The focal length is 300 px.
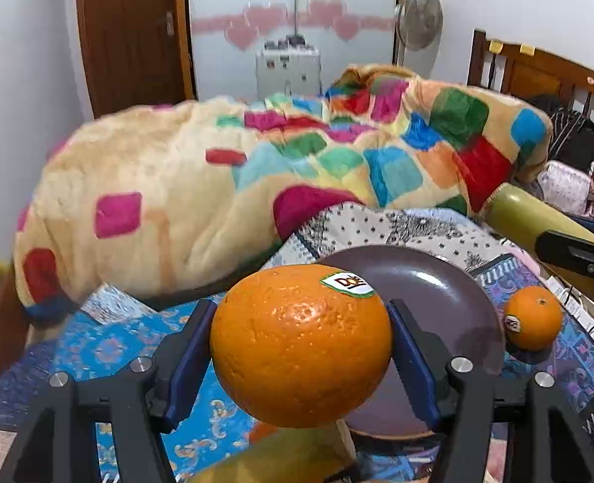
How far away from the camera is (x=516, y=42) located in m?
0.937

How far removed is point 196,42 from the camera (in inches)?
59.50

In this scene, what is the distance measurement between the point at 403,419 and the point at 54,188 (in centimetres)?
66.7

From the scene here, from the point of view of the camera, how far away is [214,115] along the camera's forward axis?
77.7 cm

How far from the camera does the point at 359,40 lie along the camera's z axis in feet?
5.670

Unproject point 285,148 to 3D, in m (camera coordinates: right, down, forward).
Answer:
(-0.025, -0.203, 0.644)

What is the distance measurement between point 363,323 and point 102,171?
0.583 meters

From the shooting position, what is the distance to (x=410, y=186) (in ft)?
1.744

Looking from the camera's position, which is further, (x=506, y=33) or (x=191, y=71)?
(x=191, y=71)

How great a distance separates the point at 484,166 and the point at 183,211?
59.5 centimetres

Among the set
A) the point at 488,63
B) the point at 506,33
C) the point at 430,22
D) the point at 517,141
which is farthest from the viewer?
the point at 430,22

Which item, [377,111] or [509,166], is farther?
[377,111]

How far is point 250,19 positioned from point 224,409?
6.578ft

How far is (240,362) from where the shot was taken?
8.3 centimetres

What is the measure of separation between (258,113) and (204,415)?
2.836 feet

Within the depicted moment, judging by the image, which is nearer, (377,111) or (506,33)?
(377,111)

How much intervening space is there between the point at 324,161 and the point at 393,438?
49.3 cm

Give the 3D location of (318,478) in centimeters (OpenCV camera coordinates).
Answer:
(1.0, 11.8, 11.6)

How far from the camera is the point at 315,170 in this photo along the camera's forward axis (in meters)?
0.535

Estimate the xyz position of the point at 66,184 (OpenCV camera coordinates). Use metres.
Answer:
(-0.458, -0.105, 0.465)

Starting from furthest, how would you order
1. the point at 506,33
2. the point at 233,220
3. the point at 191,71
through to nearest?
the point at 191,71, the point at 506,33, the point at 233,220

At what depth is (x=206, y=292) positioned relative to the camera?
435 mm

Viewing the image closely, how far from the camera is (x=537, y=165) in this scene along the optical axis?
59.0 centimetres
